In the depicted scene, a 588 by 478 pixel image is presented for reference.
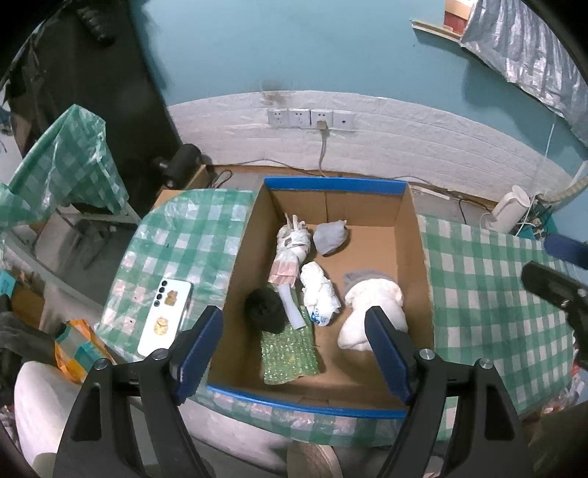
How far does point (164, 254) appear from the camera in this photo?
1.380ft

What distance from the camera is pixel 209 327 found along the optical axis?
0.296ft

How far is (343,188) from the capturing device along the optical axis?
32.2 cm

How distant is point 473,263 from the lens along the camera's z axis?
0.336m

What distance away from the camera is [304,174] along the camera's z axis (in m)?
1.009

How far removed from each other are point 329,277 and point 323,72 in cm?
67.9

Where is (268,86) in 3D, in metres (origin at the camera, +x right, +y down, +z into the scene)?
(-0.088, -0.589, 0.672)

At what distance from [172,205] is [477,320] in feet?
2.199

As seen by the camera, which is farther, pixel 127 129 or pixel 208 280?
pixel 127 129

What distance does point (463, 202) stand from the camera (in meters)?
0.849

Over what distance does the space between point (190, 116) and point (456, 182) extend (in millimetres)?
1246

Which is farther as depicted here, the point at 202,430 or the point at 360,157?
the point at 360,157

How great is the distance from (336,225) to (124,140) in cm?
86.9

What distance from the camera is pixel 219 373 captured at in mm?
221

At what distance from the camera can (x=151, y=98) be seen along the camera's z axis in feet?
2.190

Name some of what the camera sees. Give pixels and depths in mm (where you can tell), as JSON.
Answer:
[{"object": "white plush toy", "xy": [380, 301]}, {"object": "white phone", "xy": [165, 316], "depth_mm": 341}, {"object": "white appliance", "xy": [509, 210]}, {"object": "black fuzzy ball", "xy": [264, 311], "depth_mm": 287}, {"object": "crumpled white cloth", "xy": [318, 291], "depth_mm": 292}, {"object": "grey pouch", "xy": [329, 237], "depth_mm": 346}]

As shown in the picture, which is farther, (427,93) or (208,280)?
(427,93)

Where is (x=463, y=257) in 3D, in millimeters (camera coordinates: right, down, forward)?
(332, 19, 343)
